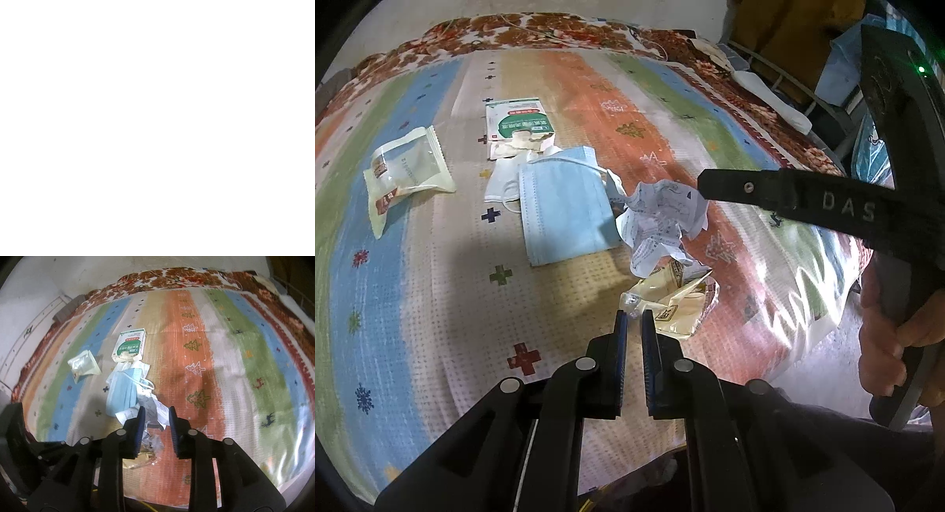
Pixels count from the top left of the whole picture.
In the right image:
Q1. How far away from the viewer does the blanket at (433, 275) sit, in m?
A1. 0.129 m

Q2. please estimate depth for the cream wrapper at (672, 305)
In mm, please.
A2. 143 mm

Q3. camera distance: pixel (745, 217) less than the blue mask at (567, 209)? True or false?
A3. False

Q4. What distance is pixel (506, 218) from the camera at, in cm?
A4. 17.2 cm

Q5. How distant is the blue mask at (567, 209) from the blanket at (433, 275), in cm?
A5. 11.4 cm

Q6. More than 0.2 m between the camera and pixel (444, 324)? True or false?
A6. False

